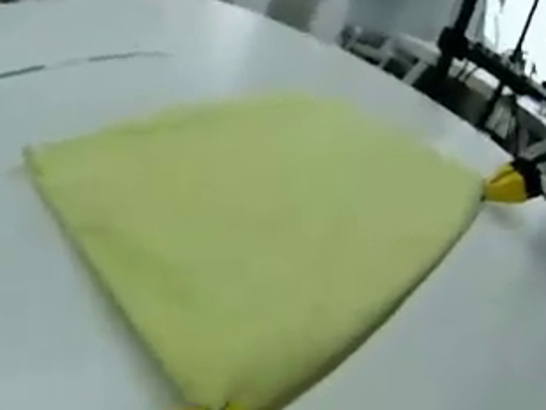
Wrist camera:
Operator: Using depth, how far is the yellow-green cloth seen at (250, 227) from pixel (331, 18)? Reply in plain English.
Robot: Straight-line distance, the yellow-green cloth seen at (250, 227) to pixel (331, 18): 167.4 inches.
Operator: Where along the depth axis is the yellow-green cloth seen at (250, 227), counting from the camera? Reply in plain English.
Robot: In this image, the depth of the yellow-green cloth seen at (250, 227) is roughly 8.2 inches.
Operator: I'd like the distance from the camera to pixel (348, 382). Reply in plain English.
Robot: In camera coordinates, pixel (348, 382) has a depth of 6.0 inches.
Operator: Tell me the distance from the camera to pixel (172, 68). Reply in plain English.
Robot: The depth at pixel (172, 68) is 16.1 inches.
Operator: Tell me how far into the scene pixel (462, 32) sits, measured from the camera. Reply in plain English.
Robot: Pixel (462, 32) lies at roughly 29.2 inches from the camera.
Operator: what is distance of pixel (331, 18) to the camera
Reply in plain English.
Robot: The depth at pixel (331, 18) is 150.8 inches.
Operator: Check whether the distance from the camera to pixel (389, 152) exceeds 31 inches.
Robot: no
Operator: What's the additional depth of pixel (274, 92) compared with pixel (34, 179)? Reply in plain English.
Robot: The front-to-back separation from pixel (34, 179) back to pixel (274, 92) is 8.3 inches.
